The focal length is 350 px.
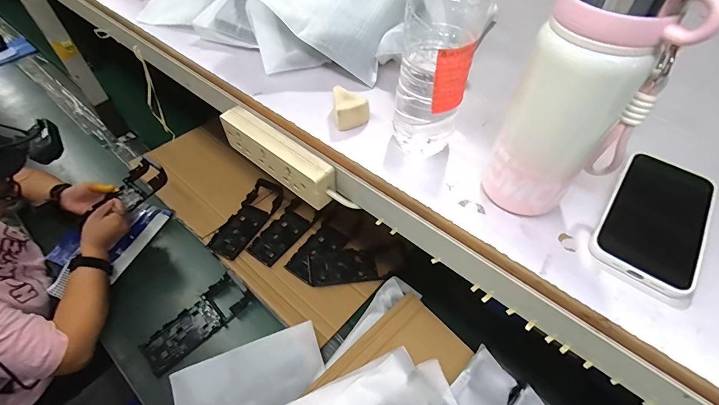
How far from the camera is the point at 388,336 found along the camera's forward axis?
2.099 feet

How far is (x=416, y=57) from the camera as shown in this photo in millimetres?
332

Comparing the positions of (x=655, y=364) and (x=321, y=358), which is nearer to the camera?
(x=655, y=364)

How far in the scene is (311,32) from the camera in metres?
0.436

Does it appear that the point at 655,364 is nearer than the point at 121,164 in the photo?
Yes

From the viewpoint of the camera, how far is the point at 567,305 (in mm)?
274

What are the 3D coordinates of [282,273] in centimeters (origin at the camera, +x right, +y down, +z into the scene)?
(-16.9, 15.6, 77.3)

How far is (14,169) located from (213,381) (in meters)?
0.507

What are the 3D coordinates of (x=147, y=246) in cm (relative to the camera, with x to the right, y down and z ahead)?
(-50.5, 10.5, 84.1)

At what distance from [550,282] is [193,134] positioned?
108.9cm

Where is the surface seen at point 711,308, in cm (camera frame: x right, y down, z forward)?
(26.7, 8.1, 26.8)

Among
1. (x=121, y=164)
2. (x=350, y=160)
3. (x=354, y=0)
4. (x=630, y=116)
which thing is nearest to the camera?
(x=630, y=116)

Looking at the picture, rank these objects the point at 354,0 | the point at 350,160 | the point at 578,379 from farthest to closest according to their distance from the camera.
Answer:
the point at 578,379
the point at 354,0
the point at 350,160

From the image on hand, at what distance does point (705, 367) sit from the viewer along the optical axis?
240 mm

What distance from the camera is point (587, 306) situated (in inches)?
10.49

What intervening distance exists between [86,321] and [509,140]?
32.25 inches

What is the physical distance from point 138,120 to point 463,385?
4.720 ft

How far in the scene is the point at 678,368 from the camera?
0.244 m

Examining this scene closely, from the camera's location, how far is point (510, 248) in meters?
0.299

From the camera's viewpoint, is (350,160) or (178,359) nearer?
(350,160)

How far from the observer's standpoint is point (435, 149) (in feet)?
1.229

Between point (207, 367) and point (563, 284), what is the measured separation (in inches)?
23.67

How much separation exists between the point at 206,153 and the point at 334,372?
0.825 m
